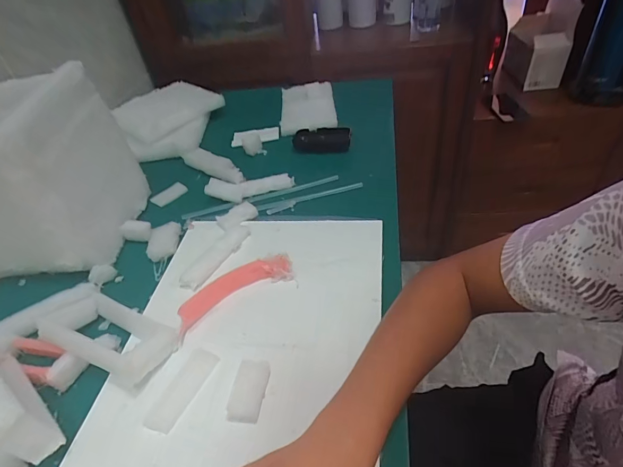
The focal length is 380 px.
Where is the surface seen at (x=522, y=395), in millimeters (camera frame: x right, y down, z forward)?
(270, 206, 483)

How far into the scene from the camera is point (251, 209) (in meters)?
0.60

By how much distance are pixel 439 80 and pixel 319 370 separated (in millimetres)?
900

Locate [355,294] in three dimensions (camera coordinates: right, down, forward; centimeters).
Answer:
(5.4, 7.5, 46.5)

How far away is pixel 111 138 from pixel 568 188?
4.018ft

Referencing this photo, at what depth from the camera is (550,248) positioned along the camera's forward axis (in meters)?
0.30

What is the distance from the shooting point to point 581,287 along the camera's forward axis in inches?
10.94

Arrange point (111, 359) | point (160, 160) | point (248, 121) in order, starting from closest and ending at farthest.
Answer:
point (111, 359) → point (160, 160) → point (248, 121)

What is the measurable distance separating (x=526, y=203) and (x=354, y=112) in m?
0.65

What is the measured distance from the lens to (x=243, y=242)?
55.0 cm

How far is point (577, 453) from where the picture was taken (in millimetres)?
349

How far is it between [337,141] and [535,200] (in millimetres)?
797

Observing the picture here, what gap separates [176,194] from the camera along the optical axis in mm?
679

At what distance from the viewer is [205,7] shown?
1007 millimetres

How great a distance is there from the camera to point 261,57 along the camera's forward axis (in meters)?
0.98

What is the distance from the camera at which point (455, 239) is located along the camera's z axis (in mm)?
1336

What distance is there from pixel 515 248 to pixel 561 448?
9.49 inches

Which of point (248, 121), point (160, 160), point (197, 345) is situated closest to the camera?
point (197, 345)

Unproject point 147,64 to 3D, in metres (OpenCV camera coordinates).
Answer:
(-0.441, -0.455, 1.020)

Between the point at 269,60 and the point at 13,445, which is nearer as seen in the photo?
the point at 13,445

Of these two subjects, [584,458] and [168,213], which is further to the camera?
[168,213]

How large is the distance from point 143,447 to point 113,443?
3.1cm
